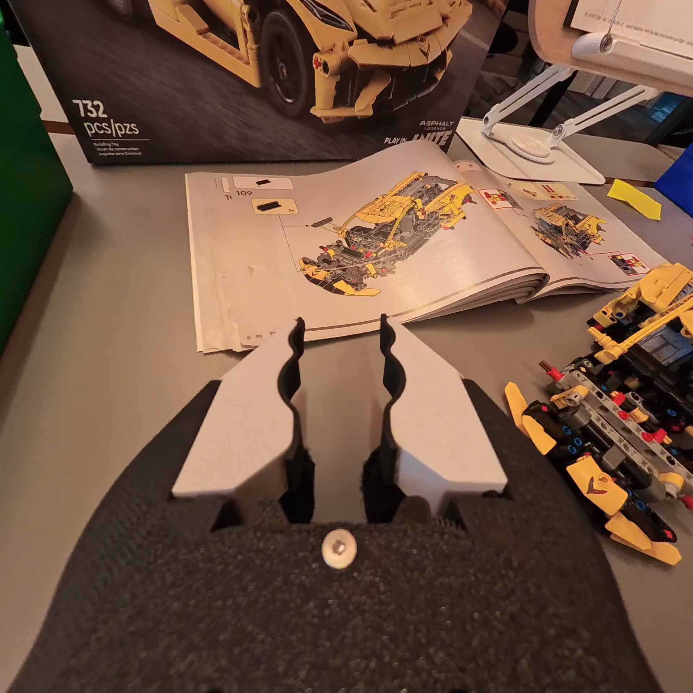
Which is the far one, the yellow slip at pixel x=633, y=202 or the open instruction booklet at pixel x=375, y=243?
1: the open instruction booklet
2: the yellow slip
2
Find out if pixel x=549, y=228 is farther than 21 cm from the camera
1: Yes
2: No
1
How much distance separates the camera from pixel x=531, y=439?
1: 17.5 cm
2: 32.4 cm
3: 5.2 cm
4: 9.5 cm
1
Which of these is closer to the viewer: pixel x=491, y=99 or pixel x=624, y=348?
1: pixel x=491, y=99
2: pixel x=624, y=348
2
